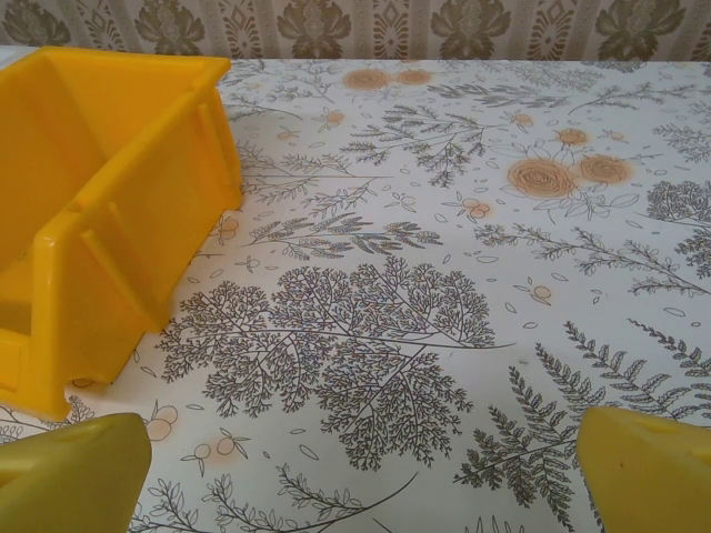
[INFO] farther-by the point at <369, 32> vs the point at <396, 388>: 21.2cm.
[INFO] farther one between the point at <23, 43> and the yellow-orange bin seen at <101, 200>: The point at <23, 43>.
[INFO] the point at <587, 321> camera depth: 20.0cm.
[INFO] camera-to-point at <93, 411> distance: 18.2cm.
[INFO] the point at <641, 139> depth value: 29.4cm.
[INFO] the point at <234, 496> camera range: 15.8cm.
